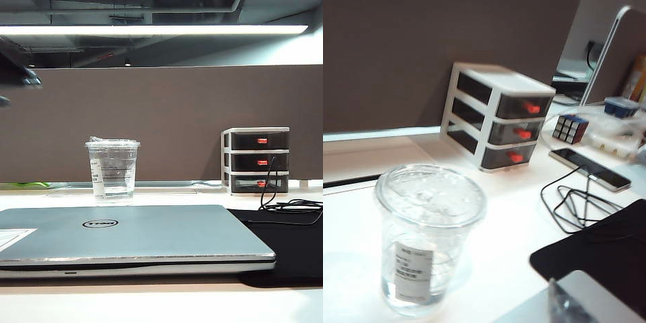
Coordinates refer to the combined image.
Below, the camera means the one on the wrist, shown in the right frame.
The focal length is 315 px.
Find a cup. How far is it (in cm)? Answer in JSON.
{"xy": [429, 237], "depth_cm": 23.9}
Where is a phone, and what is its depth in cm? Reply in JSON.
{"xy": [588, 169], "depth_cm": 66.3}
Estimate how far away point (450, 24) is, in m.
0.562
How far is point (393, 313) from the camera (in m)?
0.292
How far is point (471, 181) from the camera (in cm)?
28.8
